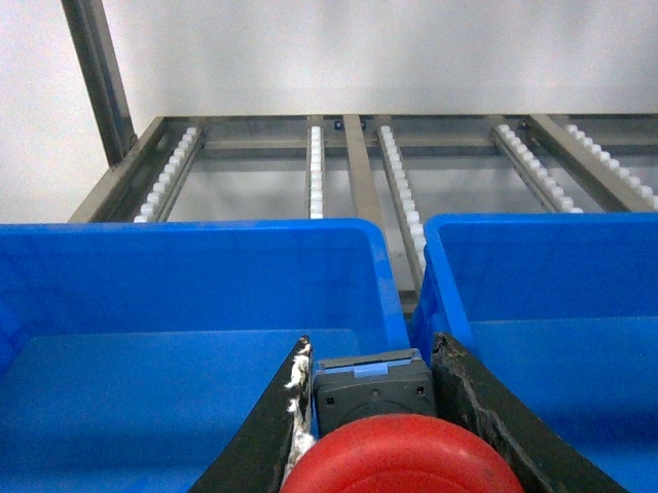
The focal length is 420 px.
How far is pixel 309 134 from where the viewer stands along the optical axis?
976 mm

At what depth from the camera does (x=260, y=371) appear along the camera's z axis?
1.536 feet

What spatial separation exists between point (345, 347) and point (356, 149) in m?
0.507

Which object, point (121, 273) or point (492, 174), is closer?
point (121, 273)

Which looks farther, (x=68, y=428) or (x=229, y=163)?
(x=229, y=163)

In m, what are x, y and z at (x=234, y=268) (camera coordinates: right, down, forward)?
(-0.110, 0.012, 0.439)

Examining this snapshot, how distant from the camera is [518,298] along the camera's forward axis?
1.614 ft

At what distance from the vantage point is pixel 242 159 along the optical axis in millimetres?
1024

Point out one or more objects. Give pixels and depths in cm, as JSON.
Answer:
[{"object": "red button", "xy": [397, 453], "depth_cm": 6.4}]

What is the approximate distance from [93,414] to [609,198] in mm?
889

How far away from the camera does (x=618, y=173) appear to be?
875mm

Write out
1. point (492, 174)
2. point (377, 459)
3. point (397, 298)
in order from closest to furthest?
point (377, 459) < point (397, 298) < point (492, 174)

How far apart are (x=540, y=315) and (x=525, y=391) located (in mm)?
107

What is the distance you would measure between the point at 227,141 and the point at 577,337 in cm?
84.3

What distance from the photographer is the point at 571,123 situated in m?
1.040

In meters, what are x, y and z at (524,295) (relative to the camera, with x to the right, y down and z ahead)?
(0.219, 0.045, 0.490)

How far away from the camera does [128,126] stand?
0.844m

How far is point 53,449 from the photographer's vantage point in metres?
0.411
